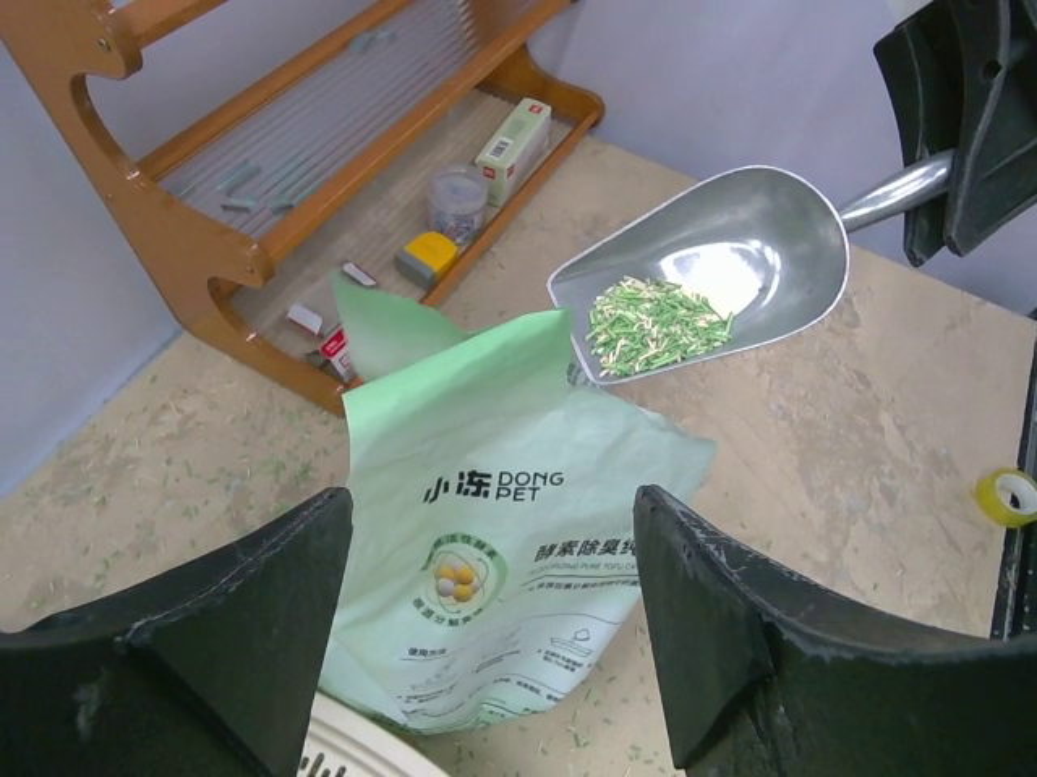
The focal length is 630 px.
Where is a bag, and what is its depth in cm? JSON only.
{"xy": [498, 473], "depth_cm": 27.9}
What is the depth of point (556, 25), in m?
0.71
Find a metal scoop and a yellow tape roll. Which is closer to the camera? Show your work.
Metal scoop: at (762, 219), depth: about 29.5 cm
Yellow tape roll: at (995, 489), depth: about 52.0 cm
Comparison: 29.5 < 52.0
Closer: metal scoop
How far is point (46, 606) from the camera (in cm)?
44.2
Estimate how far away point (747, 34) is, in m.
0.61
